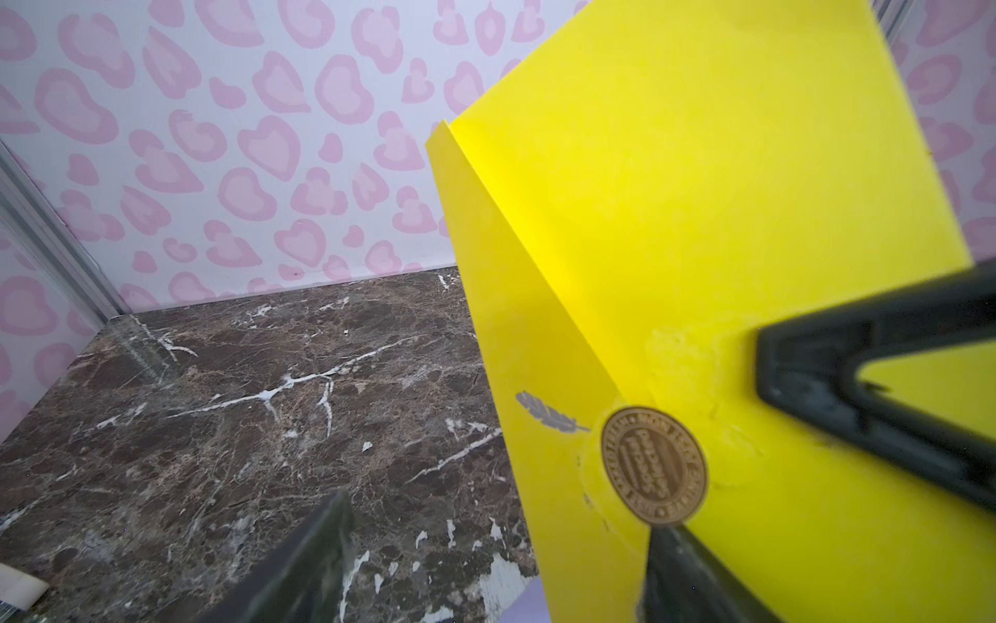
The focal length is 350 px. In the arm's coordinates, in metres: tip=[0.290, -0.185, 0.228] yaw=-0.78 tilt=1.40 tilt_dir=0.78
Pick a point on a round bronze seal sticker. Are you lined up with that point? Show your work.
Round bronze seal sticker: pixel (652, 465)
Going straight down, the gripper lands: below the image
Error right in the image ≈ 0.034 m
Error up in the image ≈ -0.006 m (measured parallel to the ground, though from here the point appears above the landing spot)
Image right, in the arm's axes = (cos(yaw), sin(yaw)) = (cos(-0.78), sin(-0.78)) = (0.711, -0.703)
Image up, in the arm's axes = (-sin(yaw), cos(yaw)) = (0.703, 0.711)
Move = error right × image right + error up × image up = 0.034 × (0.711, -0.703) + (-0.006) × (0.703, 0.711) = (0.020, -0.028) m
Goal = tip + move = (0.290, -0.185) + (0.020, -0.028) = (0.310, -0.213) m
Distance to move = √(0.020² + (-0.028)²) = 0.034 m
Lined up (within 0.02 m)? 0.034 ≥ 0.02, so no
